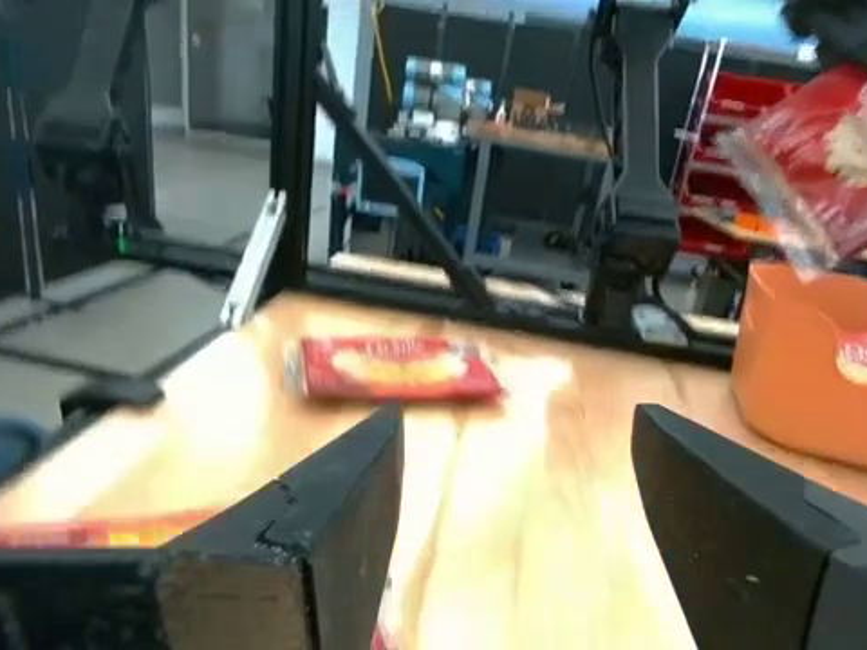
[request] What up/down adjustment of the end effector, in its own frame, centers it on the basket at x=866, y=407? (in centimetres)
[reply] 14.6 centimeters down
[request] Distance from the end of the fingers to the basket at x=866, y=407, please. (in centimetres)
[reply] 42.3 centimeters
